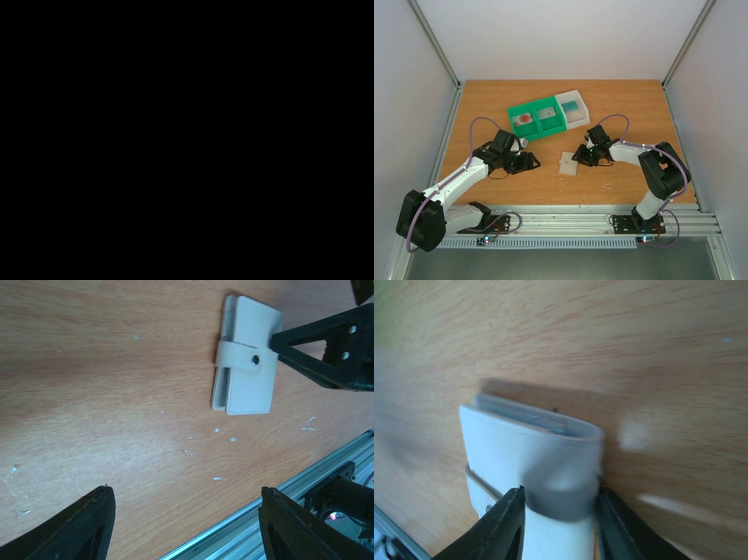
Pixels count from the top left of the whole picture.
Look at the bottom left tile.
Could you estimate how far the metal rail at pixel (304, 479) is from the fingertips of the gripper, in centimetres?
The straight-line distance between the gripper tips and the metal rail at pixel (304, 479) is 35.9 centimetres.
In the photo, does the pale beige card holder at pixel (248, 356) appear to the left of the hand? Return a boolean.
false
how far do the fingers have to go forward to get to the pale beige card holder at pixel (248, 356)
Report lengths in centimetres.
Only counting the approach direction, the pale beige card holder at pixel (248, 356) is forward of the fingertip plane by 14.5 centimetres.
